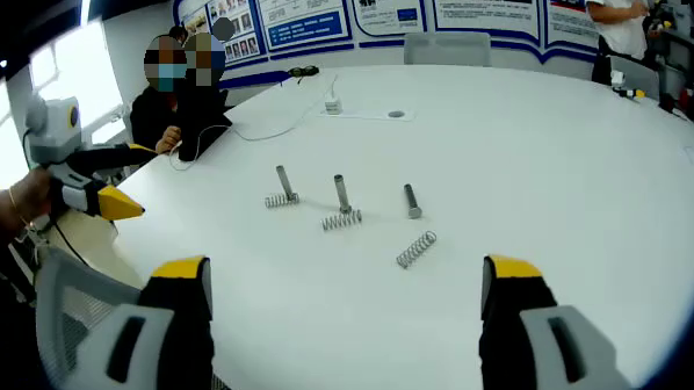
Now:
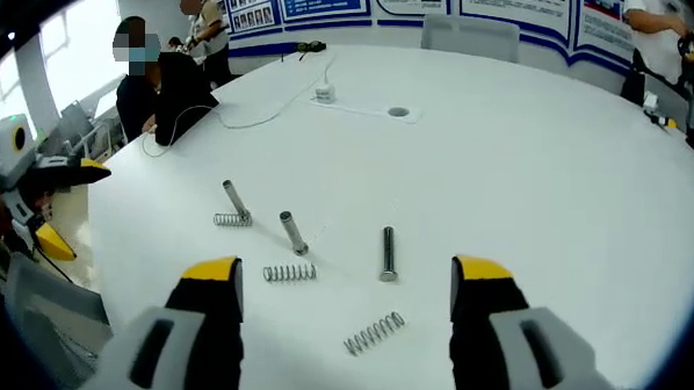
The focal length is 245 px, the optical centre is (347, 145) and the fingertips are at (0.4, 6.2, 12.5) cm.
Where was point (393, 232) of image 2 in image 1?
[412, 187]
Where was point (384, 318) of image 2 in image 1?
[421, 236]
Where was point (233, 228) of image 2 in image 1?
[283, 207]
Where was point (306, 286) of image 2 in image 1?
[355, 229]
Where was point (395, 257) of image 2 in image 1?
[416, 202]
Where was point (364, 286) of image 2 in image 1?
[398, 223]
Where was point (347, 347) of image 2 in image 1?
[399, 263]
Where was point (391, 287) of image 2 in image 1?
[418, 221]
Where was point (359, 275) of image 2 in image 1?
[391, 217]
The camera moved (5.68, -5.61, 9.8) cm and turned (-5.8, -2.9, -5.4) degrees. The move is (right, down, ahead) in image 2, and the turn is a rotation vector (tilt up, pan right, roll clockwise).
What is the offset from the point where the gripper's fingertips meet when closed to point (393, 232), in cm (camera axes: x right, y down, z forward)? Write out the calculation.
Match in image 1: (412, 187)
Lens distortion: small
Corrected for the turn = (412, 187) rotated by (5.8, 2.9, 5.4) degrees = (421, 169)
Parallax in y = 169 - 232 = -63 px
Pixels from centre = 169 - 145 = 24 px
Depth = (focal length * move down - pixels from centre * move ahead) / parallax = (245 * (-5.61) - 24 * 9.8) / (-63) = (-1374.45 - 235.2) / (-63) = -1609.65 / (-63) = 25.6 cm
Right of the camera: about 5.1 cm
Down from the camera: about 9.6 cm
From the fingertips = (right, down, depth) - fingertips = (5.1, 9.6, 25.6) - (0.4, 6.2, 12.5) = (4.7, 3.4, 13.1) cm
Between the fingers? no
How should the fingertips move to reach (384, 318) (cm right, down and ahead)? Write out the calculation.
Match in image 1: (421, 236)
Lens distortion: too large to triangulate
Depth by eye: about 16.9 cm
Right of the camera: about 3.1 cm
Down from the camera: about 14.8 cm
From the fingertips = (right, down, depth) - fingertips = (3.1, 14.8, 16.9) - (0.4, 6.2, 12.5) = (2.7, 8.6, 4.4) cm
Between the fingers? no
